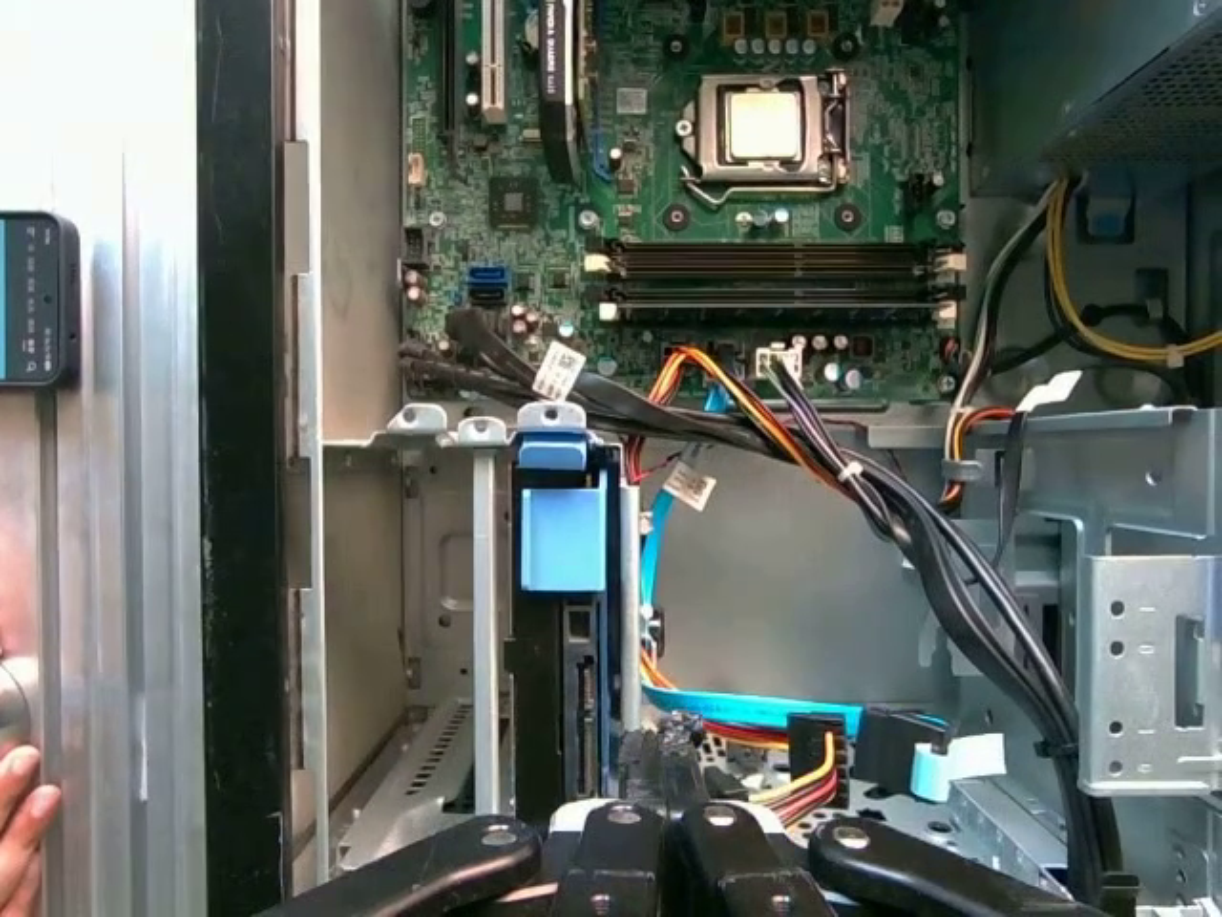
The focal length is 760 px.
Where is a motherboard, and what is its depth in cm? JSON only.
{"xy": [642, 176], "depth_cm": 33.0}
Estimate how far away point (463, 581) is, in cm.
34.7
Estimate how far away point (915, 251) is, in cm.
32.2
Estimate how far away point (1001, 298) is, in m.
0.335
